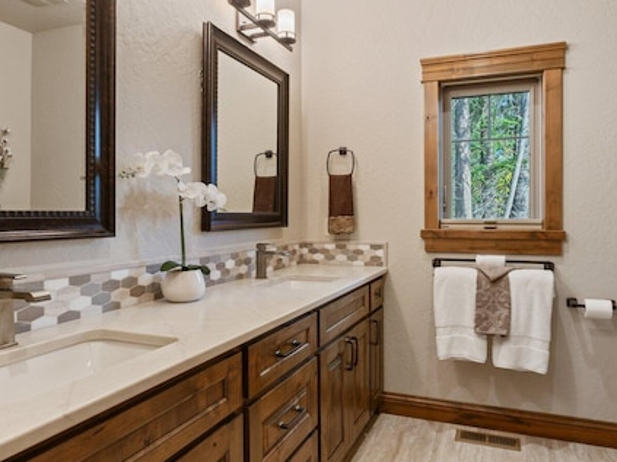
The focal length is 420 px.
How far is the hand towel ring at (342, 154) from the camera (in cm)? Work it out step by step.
Edge pixels: (325, 161), (356, 160)
Actual size: about 19.4 cm
Apparent size = sqrt((356 - 325)^2 + (161 - 160)^2) = 31 px
Depth = focal length * actual size / apparent size = 420 * 19.4 / 31 = 262.8 cm
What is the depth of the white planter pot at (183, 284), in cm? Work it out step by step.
Edge pixels: (160, 285), (206, 285)
Actual size: about 16.2 cm
Apparent size = 206 - 160 = 46 px
Depth = focal length * actual size / apparent size = 420 * 16.2 / 46 = 147.9 cm
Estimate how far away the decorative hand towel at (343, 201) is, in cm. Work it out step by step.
Edge pixels: (342, 174), (342, 235)
Actual size: about 37.4 cm
Apparent size = 235 - 174 = 61 px
Depth = focal length * actual size / apparent size = 420 * 37.4 / 61 = 257.5 cm
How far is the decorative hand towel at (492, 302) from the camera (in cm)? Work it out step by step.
Edge pixels: (507, 271), (504, 336)
Actual size: about 34.9 cm
Apparent size = sqrt((507 - 504)^2 + (336 - 271)^2) = 65 px
Depth = focal length * actual size / apparent size = 420 * 34.9 / 65 = 225.5 cm
